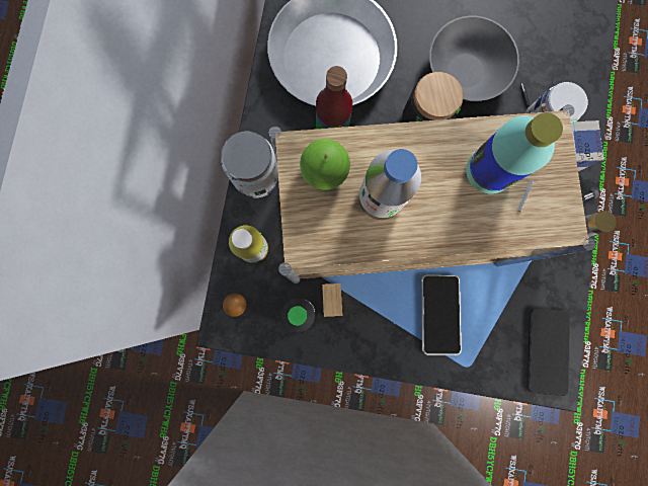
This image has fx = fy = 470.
- the bowl located at [476, 56] depth (from camera): 36 inches.
- viewer distance to the pan located at [331, 43]: 36 inches.
- line length the bowl located at [476, 56] to the spot at [327, 330]: 24 inches.
- true distance the phone located at [549, 351] to the bottle located at [248, 244]: 22 inches.
- Euclidean the pan located at [331, 43]–the spot at [425, 88]: 9 inches.
- lens-to-bottle located at [248, 244] distance: 29 inches.
- real distance the spot at [295, 47] to the spot at [561, 198]: 23 inches.
- the spot at [425, 341] camera range: 33 inches.
